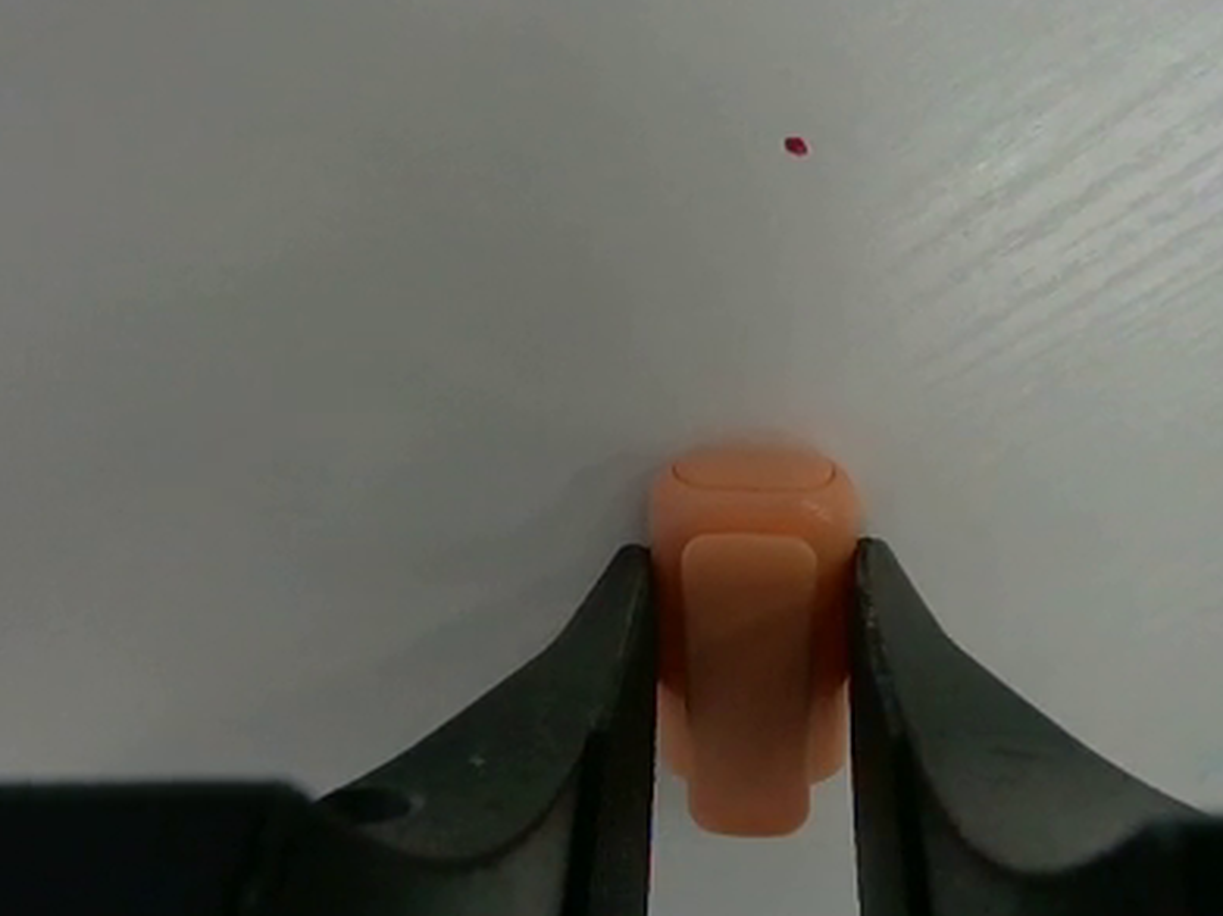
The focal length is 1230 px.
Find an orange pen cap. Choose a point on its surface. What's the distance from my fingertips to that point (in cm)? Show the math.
Where the fingertips would meet: at (751, 570), depth ≈ 14.9 cm
Orange pen cap: at (752, 664), depth ≈ 13.7 cm
Ahead = object depth − fingertip depth = 13.7 − 14.9 = -1.2 cm
Right of the fingertips ≈ 0.0 cm
Down from the fingertips ≈ 0.9 cm
Straight-line distance = √(ahead² + right² + down²) = √((-1.2)² + 0.0² + 0.9²) = 1.5 cm
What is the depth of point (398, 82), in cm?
12.9
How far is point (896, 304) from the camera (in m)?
0.14
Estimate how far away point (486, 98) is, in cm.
13.0
